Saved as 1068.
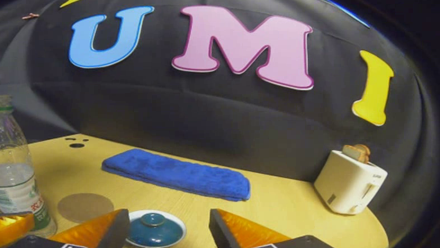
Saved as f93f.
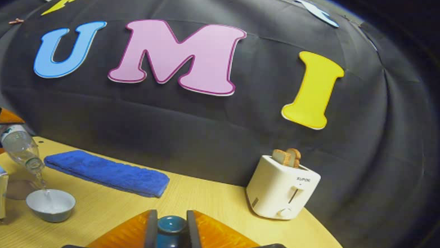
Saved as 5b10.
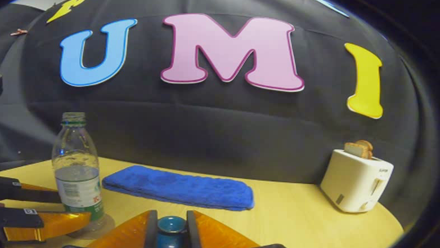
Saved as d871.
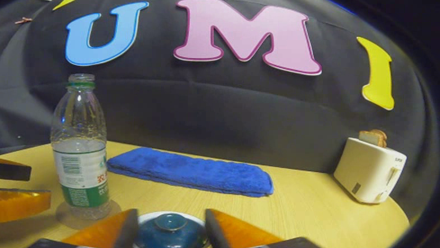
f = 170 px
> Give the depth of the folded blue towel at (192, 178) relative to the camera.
31.8 centimetres.
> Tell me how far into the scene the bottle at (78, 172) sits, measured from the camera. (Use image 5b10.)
13.4 centimetres.
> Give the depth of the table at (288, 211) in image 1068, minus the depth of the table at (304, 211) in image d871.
6.9 centimetres.
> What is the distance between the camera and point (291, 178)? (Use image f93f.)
36.9 centimetres.
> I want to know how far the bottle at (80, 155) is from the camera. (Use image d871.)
11.7 centimetres.
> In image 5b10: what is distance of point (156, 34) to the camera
41.6 centimetres.
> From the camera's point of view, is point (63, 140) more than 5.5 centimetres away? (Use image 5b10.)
Yes.
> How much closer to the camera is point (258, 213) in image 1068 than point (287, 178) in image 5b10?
21.2 centimetres.
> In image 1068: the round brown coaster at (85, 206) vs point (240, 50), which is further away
Point (240, 50).
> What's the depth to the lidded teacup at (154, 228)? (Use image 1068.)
16.0 centimetres.
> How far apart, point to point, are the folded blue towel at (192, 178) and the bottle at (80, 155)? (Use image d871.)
23.3 centimetres.
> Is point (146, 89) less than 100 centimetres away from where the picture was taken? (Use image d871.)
Yes.
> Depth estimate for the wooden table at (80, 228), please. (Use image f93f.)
14.1 centimetres.
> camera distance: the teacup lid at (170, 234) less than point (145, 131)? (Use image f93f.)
Yes.
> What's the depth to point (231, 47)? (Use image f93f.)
47.8 centimetres.
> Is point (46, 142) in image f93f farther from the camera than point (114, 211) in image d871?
Yes.
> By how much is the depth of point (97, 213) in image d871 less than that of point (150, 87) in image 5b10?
31.9 centimetres.
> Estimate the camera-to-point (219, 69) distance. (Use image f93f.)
48.6 centimetres.
